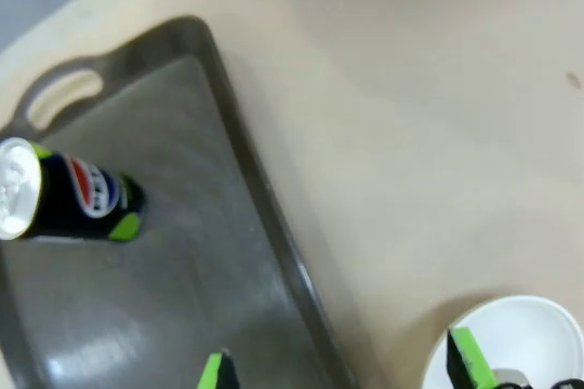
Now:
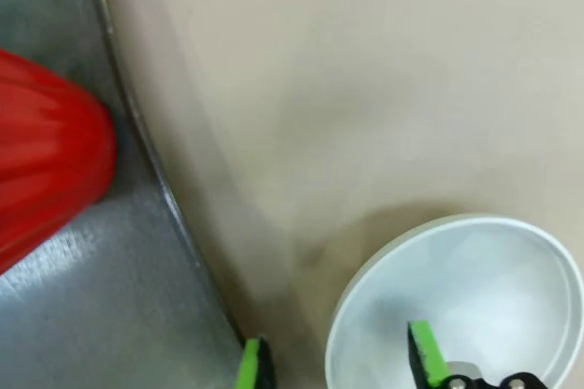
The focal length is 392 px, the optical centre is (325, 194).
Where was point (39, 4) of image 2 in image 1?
[186, 152]
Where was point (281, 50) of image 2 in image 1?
[378, 199]
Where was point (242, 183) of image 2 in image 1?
[355, 288]
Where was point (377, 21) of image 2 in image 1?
[438, 176]
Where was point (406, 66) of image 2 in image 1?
[457, 205]
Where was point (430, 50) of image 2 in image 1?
[472, 192]
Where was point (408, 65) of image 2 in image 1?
[459, 204]
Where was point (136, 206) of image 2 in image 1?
[277, 307]
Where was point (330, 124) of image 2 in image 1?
[412, 247]
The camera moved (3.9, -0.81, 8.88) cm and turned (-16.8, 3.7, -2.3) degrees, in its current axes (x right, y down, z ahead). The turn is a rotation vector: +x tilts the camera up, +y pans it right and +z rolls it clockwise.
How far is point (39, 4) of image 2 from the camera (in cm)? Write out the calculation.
Same point in image 1: (186, 152)
Lens distortion: too large to triangulate
Depth ≈ 15.0 cm
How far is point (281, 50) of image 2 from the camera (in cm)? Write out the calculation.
Same point in image 1: (378, 199)
Lens distortion: too large to triangulate
Depth ≈ 16.2 cm
